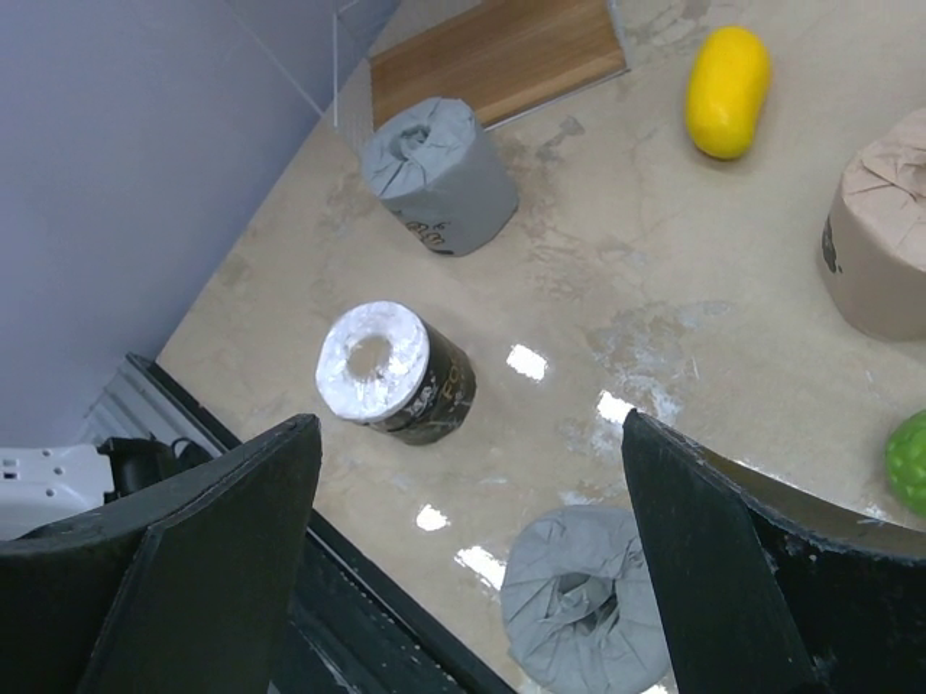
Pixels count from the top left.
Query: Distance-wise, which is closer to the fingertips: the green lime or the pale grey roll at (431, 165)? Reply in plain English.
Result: Nearer: the green lime
